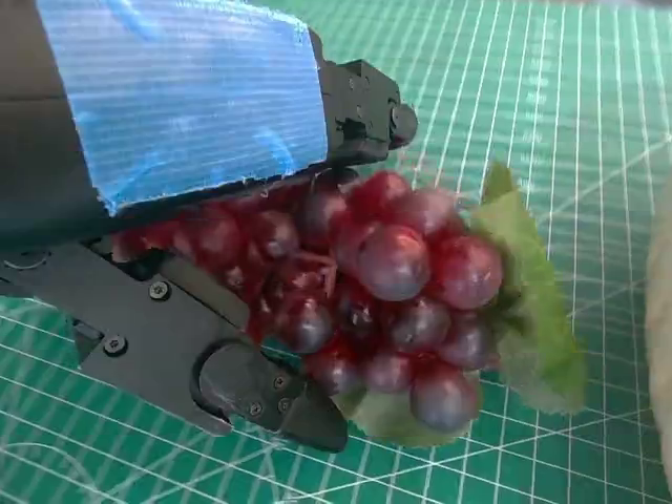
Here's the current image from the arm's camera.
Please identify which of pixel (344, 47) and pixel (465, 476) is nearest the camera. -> Going with pixel (465, 476).
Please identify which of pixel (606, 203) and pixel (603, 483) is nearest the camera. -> Going with pixel (603, 483).
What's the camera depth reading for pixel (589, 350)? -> The camera is 13 centimetres from pixel (589, 350).
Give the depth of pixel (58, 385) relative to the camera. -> Around 14 centimetres.
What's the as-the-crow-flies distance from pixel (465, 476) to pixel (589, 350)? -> Close to 6 centimetres.
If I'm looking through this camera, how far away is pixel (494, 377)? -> I'd say 13 centimetres.
